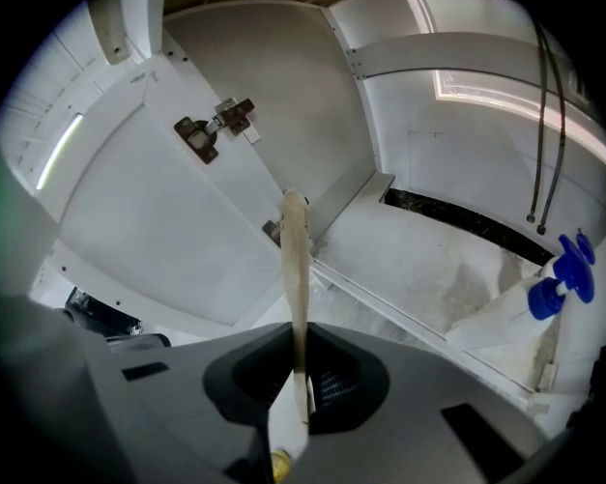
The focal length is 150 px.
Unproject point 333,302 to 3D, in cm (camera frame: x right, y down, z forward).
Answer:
(10.7, 21.0, 47.6)

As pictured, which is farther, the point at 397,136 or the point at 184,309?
the point at 397,136

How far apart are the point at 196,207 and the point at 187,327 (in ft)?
0.719

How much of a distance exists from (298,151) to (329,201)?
14.7cm

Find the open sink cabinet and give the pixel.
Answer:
[449, 256]

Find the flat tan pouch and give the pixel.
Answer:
(295, 256)

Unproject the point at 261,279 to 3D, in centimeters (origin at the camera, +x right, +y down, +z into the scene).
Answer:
(-8.3, 7.5, 28.1)

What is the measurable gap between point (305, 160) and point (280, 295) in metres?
0.300

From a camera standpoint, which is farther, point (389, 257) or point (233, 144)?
point (389, 257)

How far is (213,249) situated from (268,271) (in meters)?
0.117

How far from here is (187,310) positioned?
19.8cm

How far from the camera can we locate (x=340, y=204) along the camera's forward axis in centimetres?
39.2

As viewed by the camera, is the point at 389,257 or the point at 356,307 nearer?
the point at 389,257

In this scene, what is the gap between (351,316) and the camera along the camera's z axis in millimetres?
422

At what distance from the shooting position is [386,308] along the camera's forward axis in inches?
8.81

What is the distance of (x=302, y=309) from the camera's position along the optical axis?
94 mm

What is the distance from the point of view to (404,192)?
1.667ft

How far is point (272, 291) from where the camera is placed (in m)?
0.311

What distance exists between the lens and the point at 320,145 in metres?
0.278
